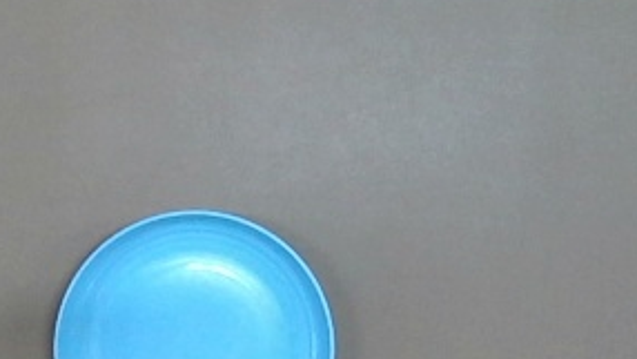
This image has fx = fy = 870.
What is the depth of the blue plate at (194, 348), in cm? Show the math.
Actual span ≈ 19.8 cm
Edges: (54, 348), (335, 348)
Apparent span = 335 - 54 = 281 px
Distance = focal length × actual span / apparent span = 870 × 19.8 / 281 = 61.3 cm
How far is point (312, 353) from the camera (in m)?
0.62
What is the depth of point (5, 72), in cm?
60.5
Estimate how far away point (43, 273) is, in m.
0.62
